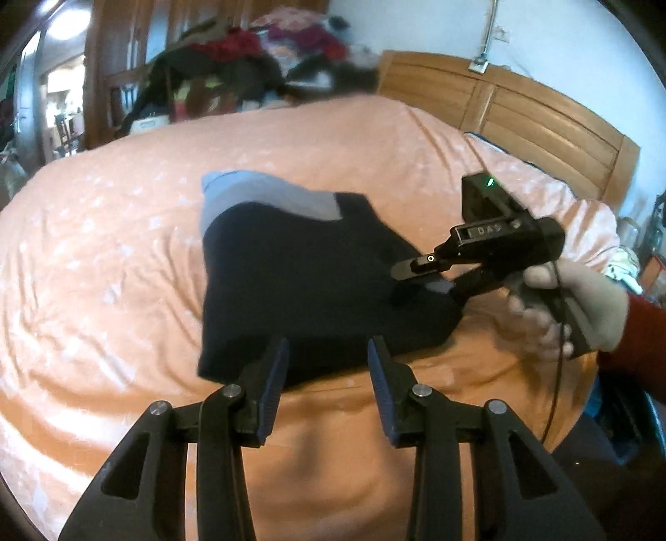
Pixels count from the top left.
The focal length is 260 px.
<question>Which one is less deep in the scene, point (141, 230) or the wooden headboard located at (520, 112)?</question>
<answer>Point (141, 230)</answer>
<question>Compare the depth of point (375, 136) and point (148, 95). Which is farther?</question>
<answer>Point (148, 95)</answer>
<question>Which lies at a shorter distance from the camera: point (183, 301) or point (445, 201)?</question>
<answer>Point (183, 301)</answer>
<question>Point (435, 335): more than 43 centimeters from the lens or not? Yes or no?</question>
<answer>No</answer>
